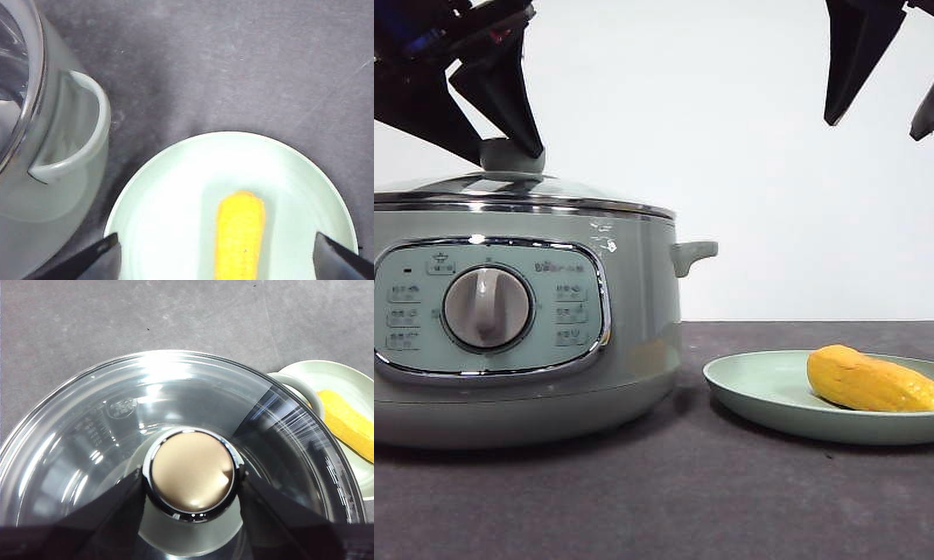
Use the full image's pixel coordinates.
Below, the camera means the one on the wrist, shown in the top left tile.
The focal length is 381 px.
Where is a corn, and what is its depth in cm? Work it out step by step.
Location: (237, 263)
Endpoints: (214, 269), (257, 272)
Apparent size = sqrt((257 - 214)^2 + (272 - 269)^2) = 43 px
Real size ≈ 3.2 cm
Depth = focal length * real size / apparent size = 381 * 3.2 / 43 = 28.4 cm
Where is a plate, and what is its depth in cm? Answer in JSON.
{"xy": [161, 238], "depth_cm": 32.6}
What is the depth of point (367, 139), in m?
0.352
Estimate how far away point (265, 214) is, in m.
0.329
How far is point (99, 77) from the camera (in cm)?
39.1
